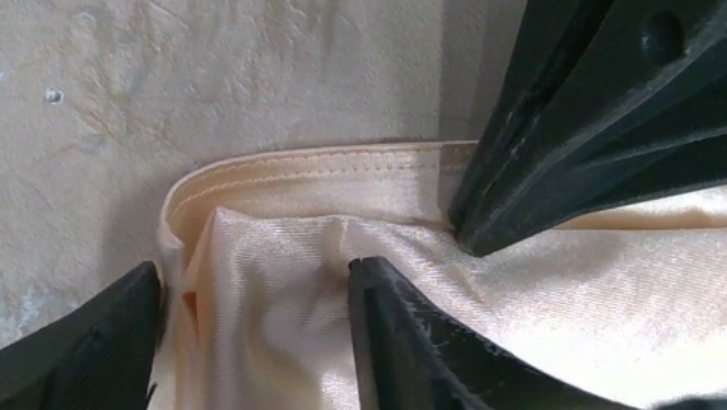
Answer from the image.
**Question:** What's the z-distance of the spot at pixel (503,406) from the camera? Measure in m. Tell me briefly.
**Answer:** Roughly 0.075 meters from the viewpoint.

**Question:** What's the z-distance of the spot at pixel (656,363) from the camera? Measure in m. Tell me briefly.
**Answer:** Roughly 0.189 meters from the viewpoint.

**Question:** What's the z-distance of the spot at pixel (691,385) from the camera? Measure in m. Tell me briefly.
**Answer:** Roughly 0.193 meters from the viewpoint.

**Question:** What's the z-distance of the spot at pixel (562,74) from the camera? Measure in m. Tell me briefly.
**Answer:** Roughly 0.131 meters from the viewpoint.

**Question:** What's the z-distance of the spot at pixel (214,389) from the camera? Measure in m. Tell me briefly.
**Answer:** Roughly 0.155 meters from the viewpoint.

